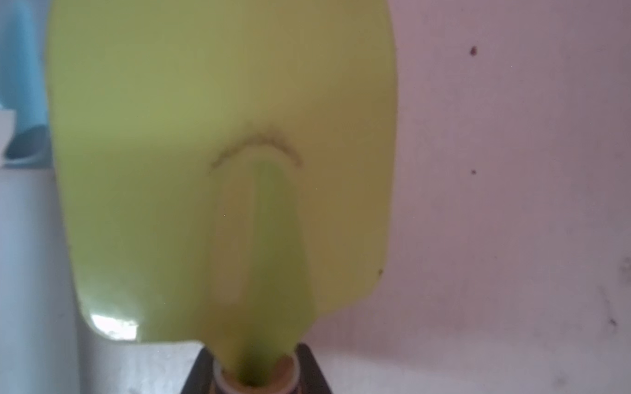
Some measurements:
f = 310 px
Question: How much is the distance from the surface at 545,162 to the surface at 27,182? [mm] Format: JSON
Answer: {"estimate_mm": 154}

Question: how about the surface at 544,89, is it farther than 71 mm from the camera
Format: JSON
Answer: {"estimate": true}

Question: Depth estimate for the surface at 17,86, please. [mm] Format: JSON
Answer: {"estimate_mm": 74}

